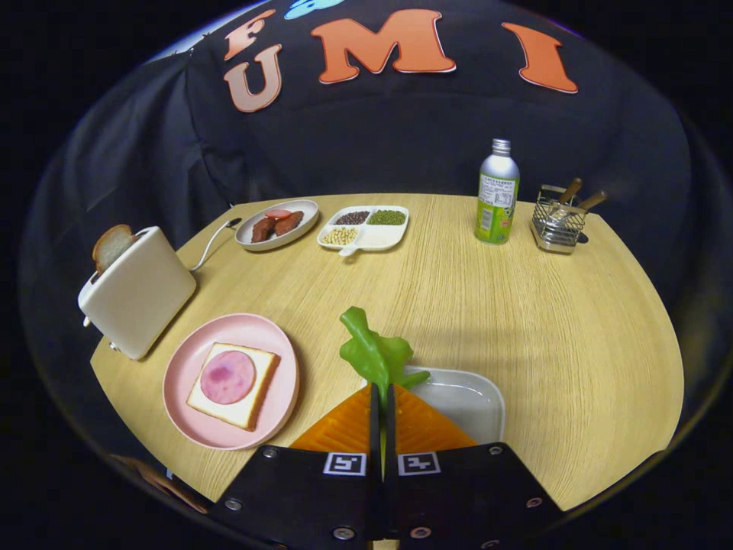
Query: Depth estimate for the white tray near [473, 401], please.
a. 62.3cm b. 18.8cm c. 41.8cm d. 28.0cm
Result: b. 18.8cm
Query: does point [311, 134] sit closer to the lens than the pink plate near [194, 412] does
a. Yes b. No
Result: b. No
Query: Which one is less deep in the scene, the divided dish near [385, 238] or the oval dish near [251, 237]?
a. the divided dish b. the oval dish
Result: a. the divided dish
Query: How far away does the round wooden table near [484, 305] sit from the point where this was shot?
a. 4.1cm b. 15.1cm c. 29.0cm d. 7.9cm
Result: c. 29.0cm
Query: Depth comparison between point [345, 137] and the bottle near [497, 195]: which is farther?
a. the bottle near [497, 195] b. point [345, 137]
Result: b. point [345, 137]
